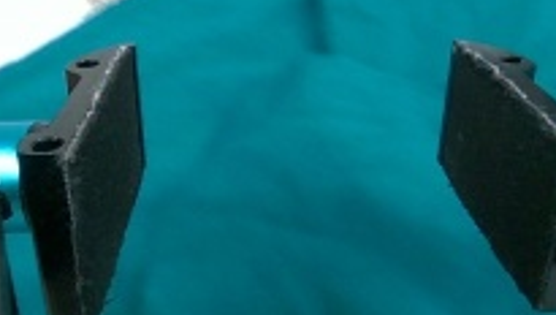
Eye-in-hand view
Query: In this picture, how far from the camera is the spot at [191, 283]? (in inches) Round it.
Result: About 6 inches from the camera.
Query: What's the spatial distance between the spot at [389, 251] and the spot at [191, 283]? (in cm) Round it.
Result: Around 5 centimetres, point to point.
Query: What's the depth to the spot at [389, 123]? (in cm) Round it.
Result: Approximately 17 centimetres.
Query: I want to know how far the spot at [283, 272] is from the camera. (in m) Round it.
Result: Roughly 0.15 metres from the viewpoint.
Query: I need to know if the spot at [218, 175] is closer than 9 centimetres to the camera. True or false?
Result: false
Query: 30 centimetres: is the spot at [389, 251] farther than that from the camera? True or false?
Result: false
